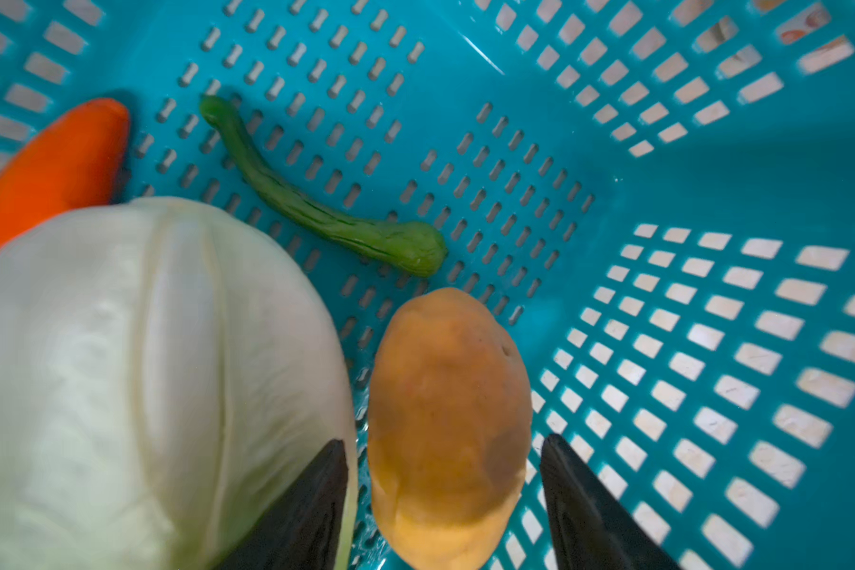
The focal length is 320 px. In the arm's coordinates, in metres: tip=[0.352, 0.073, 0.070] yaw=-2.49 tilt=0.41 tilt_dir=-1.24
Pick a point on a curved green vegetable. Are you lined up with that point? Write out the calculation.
Curved green vegetable: at (407, 244)
Spot straight below the gripper: (439, 453)
Offset right in the image ≈ -0.008 m
Offset up in the image ≈ 0.057 m
Image right, in the arm's axes = (cos(yaw), sin(yaw)) = (cos(-2.49), sin(-2.49)) = (-0.795, -0.606)
Image up, in the arm's axes = (-sin(yaw), cos(yaw)) = (0.606, -0.795)
Move = offset right × image right + offset up × image up = -0.008 × (-0.795, -0.606) + 0.057 × (0.606, -0.795) = (0.041, -0.040) m
New position = tip + move = (0.352, 0.073) + (0.041, -0.040) = (0.393, 0.033) m
Length of the move = √(0.041² + (-0.040)²) = 0.057 m
Lined up (within 0.02 m)? 0.057 ≥ 0.02, so no
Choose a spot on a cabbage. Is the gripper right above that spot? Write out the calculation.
Cabbage: at (176, 397)
Spot straight below the gripper: (439, 453)
Offset right in the image ≈ -0.056 m
Offset up in the image ≈ 0.029 m
Image right, in the arm's axes = (cos(yaw), sin(yaw)) = (cos(-2.49), sin(-2.49)) = (-0.795, -0.606)
Image up, in the arm's axes = (-sin(yaw), cos(yaw)) = (0.606, -0.795)
Move = offset right × image right + offset up × image up = -0.056 × (-0.795, -0.606) + 0.029 × (0.606, -0.795) = (0.062, 0.011) m
New position = tip + move = (0.352, 0.073) + (0.062, 0.011) = (0.414, 0.084) m
Length of the move = √(0.062² + 0.011²) = 0.063 m
Lined up (within 0.02 m)? 0.063 ≥ 0.02, so no
